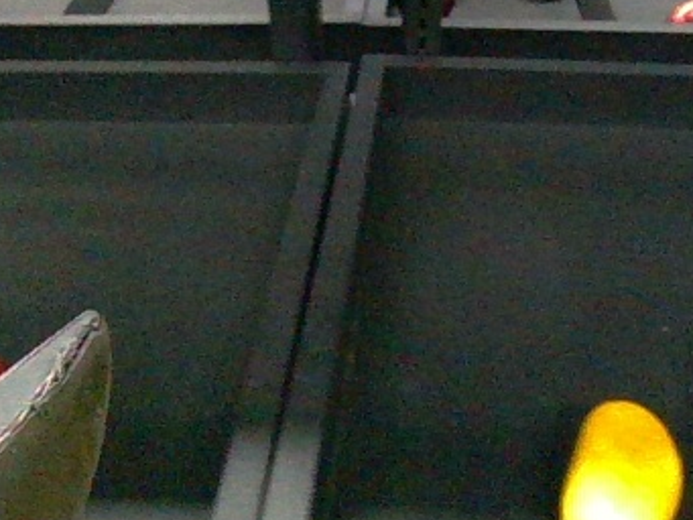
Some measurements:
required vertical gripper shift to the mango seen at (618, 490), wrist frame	down 314 millimetres
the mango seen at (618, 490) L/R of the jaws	right
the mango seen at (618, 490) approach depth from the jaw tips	224 millimetres
